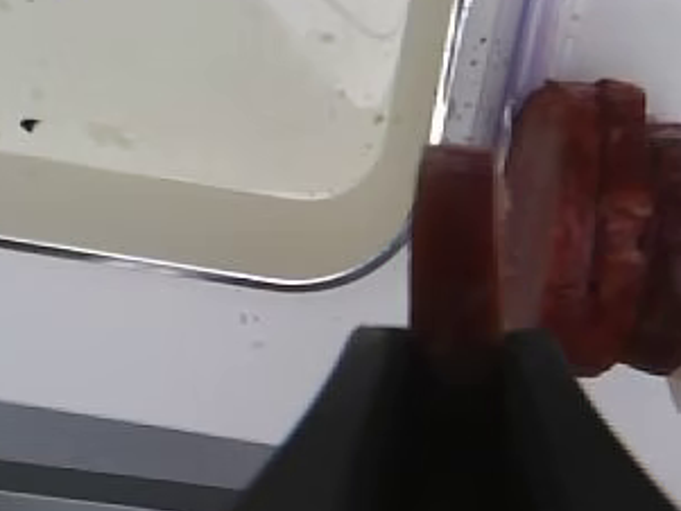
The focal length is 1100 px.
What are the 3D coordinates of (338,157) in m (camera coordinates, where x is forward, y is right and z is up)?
(0.256, -0.001, 0.023)

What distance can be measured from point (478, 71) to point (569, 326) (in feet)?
0.237

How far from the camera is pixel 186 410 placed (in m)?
0.296

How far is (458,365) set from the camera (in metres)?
0.110

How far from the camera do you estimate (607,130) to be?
19.9 centimetres

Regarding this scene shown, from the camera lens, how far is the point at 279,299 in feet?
0.913

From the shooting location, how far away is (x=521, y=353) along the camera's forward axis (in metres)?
0.110

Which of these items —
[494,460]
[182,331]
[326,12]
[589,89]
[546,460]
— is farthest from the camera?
[182,331]

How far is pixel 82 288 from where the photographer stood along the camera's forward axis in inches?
11.04

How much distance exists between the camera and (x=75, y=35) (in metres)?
0.247

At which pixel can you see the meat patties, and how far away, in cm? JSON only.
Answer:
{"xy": [455, 286], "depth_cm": 11.0}

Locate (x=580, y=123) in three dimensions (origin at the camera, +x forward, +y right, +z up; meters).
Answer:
(0.198, 0.044, 0.024)

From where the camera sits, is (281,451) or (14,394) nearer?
(281,451)

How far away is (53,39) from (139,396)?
9.6 cm

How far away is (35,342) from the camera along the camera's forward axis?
0.289m

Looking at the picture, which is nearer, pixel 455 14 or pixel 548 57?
pixel 455 14

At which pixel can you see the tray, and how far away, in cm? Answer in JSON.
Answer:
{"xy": [295, 240], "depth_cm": 25.4}

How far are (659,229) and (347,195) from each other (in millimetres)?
86

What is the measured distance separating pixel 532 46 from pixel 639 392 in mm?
97
